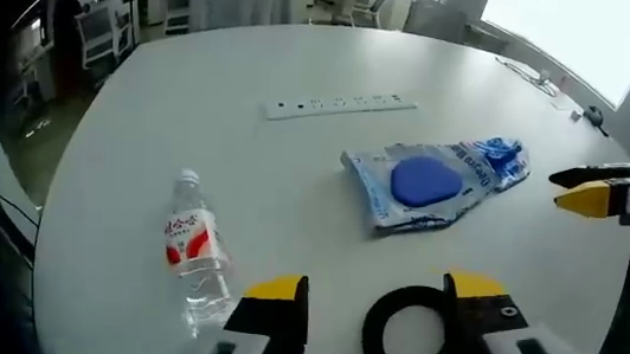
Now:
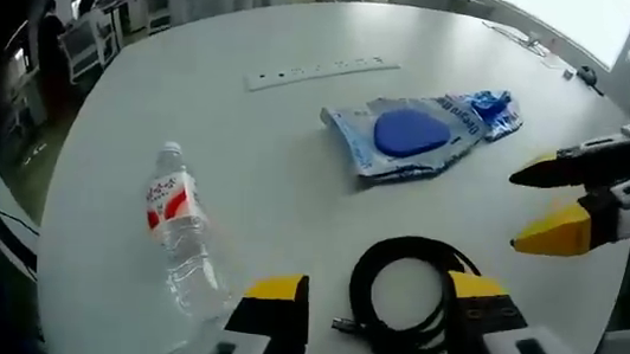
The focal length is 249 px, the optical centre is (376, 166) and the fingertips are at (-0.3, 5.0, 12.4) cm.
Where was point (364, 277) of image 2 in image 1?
[376, 322]
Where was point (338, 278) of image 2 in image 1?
[352, 322]
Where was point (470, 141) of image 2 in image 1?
[481, 193]
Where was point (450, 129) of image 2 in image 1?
[463, 179]
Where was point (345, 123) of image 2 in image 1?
[364, 169]
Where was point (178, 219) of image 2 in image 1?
[200, 259]
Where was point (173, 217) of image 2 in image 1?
[195, 257]
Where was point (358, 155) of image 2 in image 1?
[376, 205]
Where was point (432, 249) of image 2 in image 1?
[439, 298]
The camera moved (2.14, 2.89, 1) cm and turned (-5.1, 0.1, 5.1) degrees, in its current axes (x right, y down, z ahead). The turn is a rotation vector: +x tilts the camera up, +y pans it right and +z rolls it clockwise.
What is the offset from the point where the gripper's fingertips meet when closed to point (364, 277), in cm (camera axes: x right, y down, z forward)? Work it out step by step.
Same point in image 1: (376, 322)
Lens distortion: too large to triangulate
Estimated depth ≈ 18.9 cm
Right of the camera ≈ -0.9 cm
Down from the camera ≈ 9.0 cm
Offset = (right, down, depth) − fingertips = (-0.9, 9.0, 18.9) − (-0.3, 5.0, 12.4) = (-0.6, 4.0, 6.5) cm
Between the fingers? no
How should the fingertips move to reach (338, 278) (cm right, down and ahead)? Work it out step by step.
Same point in image 1: (352, 322)
Lens distortion: too large to triangulate
Estimated depth ≈ 19.0 cm
Right of the camera ≈ -3.2 cm
Down from the camera ≈ 9.3 cm
Offset = (right, down, depth) − fingertips = (-3.2, 9.3, 19.0) − (-0.3, 5.0, 12.4) = (-2.9, 4.3, 6.6) cm
Between the fingers? no
